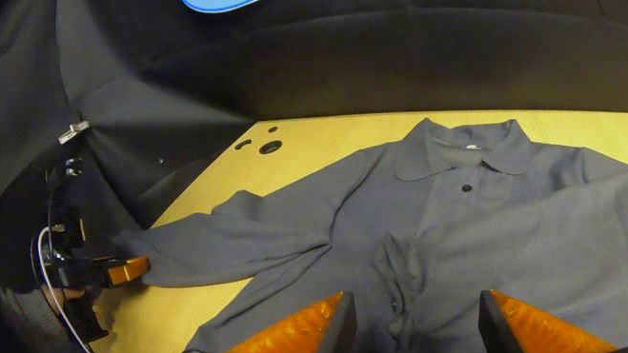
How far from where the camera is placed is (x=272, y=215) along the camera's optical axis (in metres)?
0.458

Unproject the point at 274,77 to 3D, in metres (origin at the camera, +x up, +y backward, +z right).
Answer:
(0.238, -0.634, -0.095)

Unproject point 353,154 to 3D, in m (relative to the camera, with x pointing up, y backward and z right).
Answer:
(0.043, -0.532, 0.068)

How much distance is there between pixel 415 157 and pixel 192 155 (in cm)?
58.8

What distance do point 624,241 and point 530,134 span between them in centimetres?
28.8

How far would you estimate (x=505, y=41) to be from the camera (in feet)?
1.255

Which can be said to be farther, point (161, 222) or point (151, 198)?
point (151, 198)

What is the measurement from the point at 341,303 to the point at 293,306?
0.206 meters

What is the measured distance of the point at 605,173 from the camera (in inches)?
10.79

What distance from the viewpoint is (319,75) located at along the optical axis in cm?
59.4

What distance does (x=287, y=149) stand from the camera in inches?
24.85

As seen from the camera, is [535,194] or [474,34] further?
[474,34]

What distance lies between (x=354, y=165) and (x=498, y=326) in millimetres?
424

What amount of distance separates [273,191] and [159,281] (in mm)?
254

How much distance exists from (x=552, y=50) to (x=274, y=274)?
57.7 cm

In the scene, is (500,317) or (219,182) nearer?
(500,317)

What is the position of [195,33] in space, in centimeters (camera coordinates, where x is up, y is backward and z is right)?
(33.5, -56.8, -28.3)

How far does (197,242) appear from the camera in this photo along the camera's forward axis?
436mm

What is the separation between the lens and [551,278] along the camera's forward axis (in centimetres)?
21.6

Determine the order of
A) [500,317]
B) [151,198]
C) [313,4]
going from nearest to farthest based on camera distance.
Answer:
1. [500,317]
2. [313,4]
3. [151,198]

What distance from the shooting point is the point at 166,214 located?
57.0 centimetres

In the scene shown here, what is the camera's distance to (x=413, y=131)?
1.685 feet

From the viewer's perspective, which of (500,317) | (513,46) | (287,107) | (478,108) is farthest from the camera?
(287,107)
